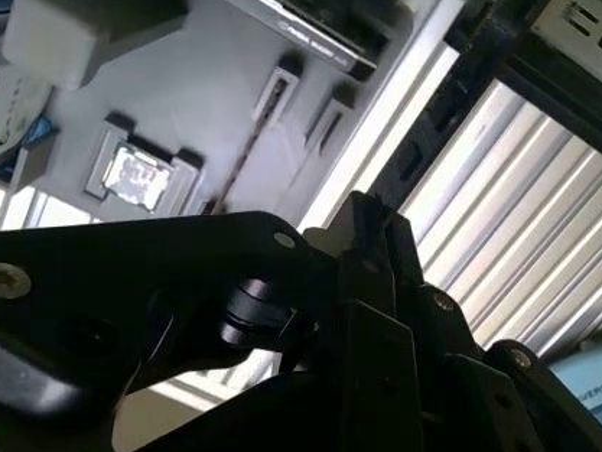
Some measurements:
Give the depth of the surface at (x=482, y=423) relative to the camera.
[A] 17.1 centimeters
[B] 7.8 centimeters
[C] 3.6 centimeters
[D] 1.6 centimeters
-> B
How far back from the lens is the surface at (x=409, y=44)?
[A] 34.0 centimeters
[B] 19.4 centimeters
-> A
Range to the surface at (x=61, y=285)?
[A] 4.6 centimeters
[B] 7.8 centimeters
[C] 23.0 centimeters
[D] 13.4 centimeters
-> B
